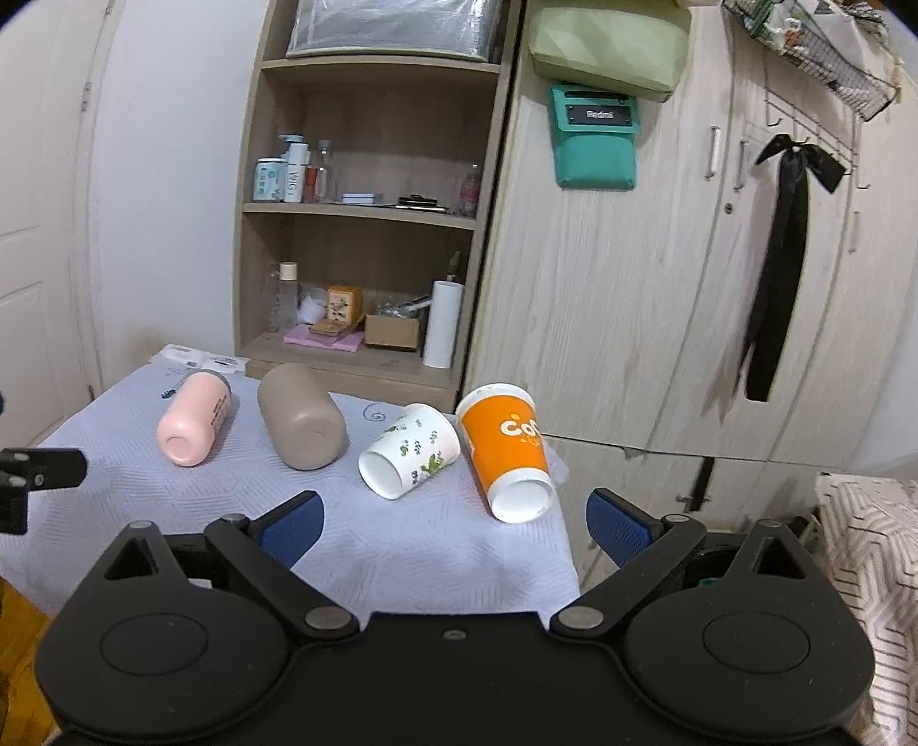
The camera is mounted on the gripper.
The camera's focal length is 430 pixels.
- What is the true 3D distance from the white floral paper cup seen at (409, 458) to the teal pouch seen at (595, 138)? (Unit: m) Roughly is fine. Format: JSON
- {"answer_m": 0.55}
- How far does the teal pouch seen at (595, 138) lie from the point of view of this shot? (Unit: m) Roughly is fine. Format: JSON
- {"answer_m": 0.55}
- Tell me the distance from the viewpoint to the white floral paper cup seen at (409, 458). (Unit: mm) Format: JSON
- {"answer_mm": 378}
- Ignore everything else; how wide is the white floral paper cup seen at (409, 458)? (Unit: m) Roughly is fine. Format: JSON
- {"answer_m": 0.06}
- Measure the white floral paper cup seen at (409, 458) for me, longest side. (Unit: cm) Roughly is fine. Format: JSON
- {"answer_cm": 10}
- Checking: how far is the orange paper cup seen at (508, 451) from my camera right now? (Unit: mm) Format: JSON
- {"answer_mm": 389}
